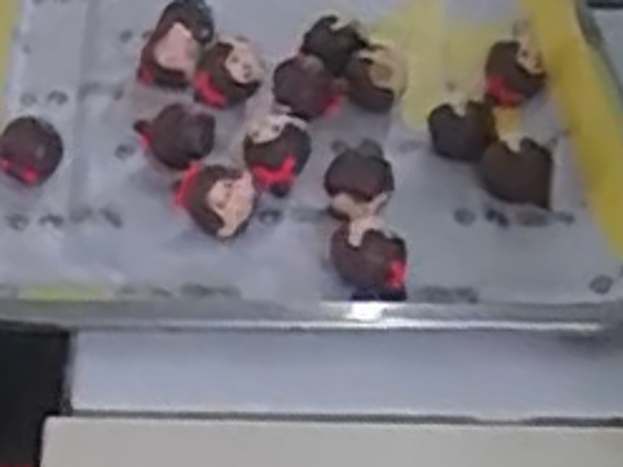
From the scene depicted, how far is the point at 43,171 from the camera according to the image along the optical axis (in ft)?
1.81

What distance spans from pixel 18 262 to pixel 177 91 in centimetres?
11.6

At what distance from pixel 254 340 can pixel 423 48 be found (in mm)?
197

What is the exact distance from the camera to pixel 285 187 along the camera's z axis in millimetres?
547

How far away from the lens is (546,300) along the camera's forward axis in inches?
20.17

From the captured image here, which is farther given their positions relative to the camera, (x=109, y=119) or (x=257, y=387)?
(x=109, y=119)

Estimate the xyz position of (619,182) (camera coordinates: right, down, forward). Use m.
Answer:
(0.130, -0.022, 0.658)

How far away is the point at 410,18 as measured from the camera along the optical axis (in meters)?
0.66

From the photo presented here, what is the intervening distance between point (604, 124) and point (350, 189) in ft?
0.49

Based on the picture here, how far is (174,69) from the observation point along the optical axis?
1.962 feet

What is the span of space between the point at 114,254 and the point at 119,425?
3.01 inches

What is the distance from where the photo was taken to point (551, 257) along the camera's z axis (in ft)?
1.76

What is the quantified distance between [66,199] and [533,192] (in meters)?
0.17

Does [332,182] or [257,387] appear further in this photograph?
[332,182]

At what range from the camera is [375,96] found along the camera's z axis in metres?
0.60

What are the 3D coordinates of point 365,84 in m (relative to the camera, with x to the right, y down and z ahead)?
(0.021, -0.060, 0.599)

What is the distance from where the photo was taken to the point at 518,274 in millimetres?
530

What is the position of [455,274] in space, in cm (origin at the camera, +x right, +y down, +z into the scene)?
(5.0, 1.5, 53.3)

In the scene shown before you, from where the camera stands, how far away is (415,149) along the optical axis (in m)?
0.59

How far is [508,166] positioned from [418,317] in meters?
0.10

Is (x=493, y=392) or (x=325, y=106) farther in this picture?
(x=325, y=106)
